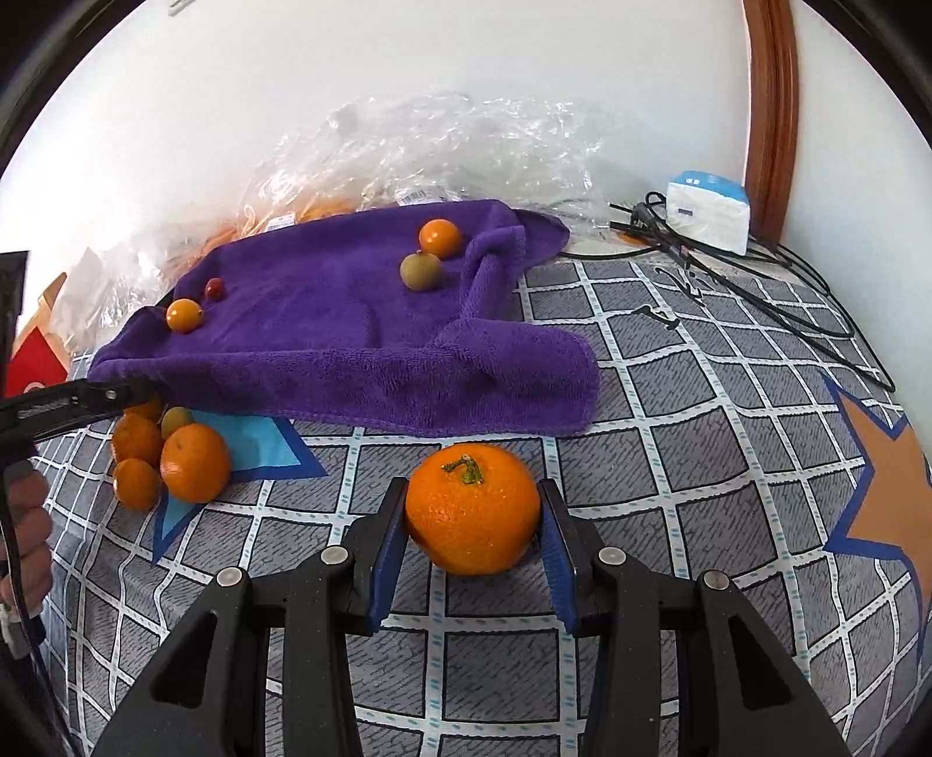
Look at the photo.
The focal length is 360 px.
Is the stemmed mandarin more than 0.071 meters wide, edge to edge?
A: No B: Yes
A
If I'm looking through this camera, how far away is the stemmed mandarin?
A: 0.092 meters B: 0.062 meters
A
